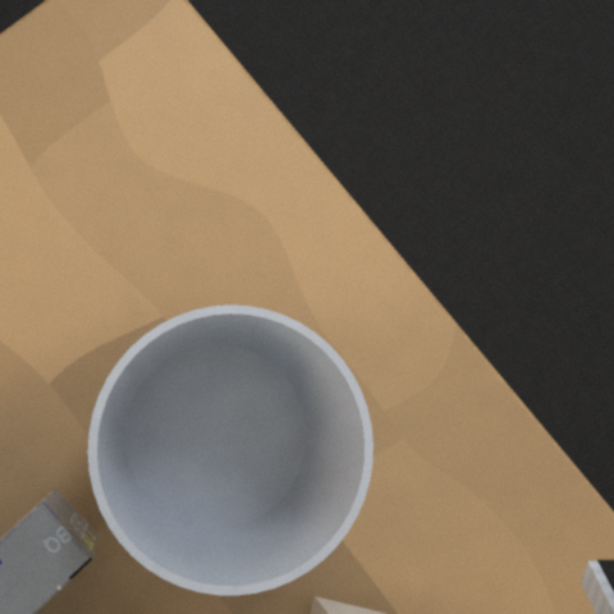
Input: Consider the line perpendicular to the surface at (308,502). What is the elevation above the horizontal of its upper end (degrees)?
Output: around 9°
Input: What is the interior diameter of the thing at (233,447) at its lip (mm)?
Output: around 80 millimetres
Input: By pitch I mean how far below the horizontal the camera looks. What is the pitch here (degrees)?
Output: around 77°
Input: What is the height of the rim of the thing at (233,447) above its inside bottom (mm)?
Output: around 57 millimetres
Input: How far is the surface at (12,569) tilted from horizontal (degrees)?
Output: around 0°
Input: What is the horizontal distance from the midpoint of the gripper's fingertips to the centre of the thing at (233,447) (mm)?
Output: around 13 millimetres
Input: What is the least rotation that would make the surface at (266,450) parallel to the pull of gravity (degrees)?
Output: around 90°
